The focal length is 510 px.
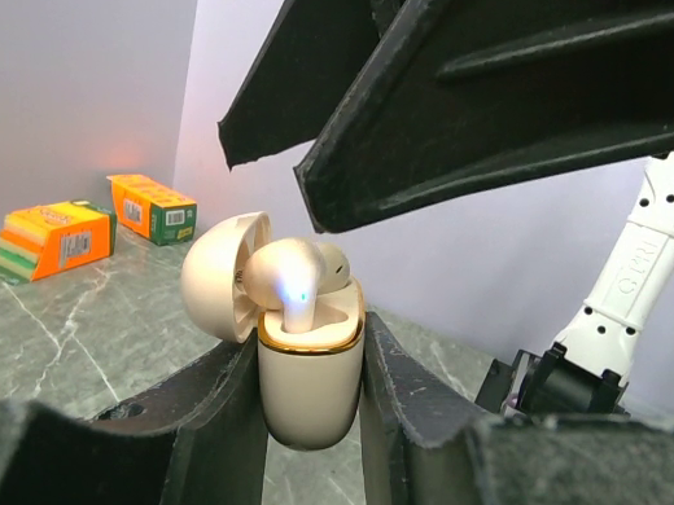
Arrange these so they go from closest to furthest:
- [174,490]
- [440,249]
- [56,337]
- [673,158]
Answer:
[174,490], [673,158], [56,337], [440,249]

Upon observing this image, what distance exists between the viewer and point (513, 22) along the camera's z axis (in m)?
0.093

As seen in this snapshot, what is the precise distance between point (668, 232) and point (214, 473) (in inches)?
17.43

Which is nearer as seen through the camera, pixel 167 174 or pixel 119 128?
pixel 119 128

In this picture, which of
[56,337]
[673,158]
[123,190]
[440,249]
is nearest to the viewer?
[673,158]

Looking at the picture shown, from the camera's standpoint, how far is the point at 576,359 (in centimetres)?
43.7

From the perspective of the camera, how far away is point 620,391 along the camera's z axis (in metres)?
0.415

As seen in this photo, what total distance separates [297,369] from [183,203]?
0.786 meters

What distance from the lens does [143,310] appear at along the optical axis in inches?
25.26

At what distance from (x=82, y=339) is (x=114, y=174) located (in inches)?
16.77

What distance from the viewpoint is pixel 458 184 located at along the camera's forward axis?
99 millimetres

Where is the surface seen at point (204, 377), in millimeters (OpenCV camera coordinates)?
(-24, 23, 93)

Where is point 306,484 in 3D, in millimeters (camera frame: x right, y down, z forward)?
(-27, 204, 441)

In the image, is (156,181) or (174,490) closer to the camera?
(174,490)

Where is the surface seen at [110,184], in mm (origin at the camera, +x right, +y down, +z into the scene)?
(-396, -119, 890)

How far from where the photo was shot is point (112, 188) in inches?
34.34

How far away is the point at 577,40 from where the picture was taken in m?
0.092

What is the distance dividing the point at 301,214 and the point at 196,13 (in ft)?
1.320

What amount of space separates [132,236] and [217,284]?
2.649ft

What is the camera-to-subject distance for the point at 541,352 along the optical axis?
0.765 metres

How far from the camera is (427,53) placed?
0.090 meters

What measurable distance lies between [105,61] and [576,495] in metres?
0.910

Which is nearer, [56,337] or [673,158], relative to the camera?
[673,158]
